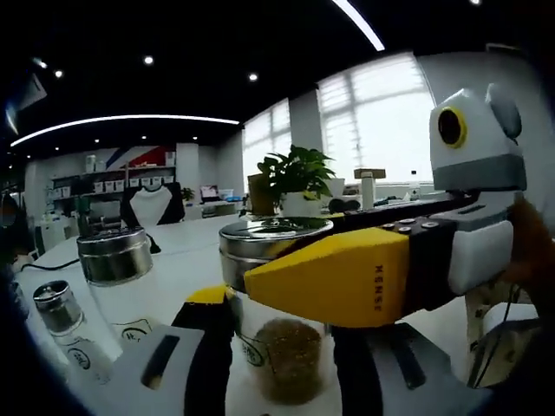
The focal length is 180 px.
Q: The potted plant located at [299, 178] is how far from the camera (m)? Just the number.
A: 0.859
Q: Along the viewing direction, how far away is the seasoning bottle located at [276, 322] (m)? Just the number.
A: 0.072
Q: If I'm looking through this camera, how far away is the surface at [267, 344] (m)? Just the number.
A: 0.073
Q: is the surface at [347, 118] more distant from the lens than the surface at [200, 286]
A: Yep
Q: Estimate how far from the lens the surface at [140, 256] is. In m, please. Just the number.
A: 0.078
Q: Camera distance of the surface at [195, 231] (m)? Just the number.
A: 0.677
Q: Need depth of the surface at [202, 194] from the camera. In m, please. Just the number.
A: 3.079
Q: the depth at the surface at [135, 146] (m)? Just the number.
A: 3.622
